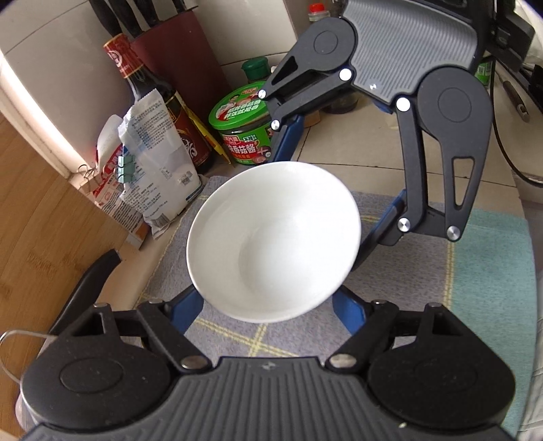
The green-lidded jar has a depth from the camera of 11.7 inches.
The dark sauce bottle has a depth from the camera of 12.3 inches.
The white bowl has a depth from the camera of 7.0 inches.
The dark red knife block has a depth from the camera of 11.0 inches.
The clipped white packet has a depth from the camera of 11.3 inches.
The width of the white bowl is 4.0 inches.
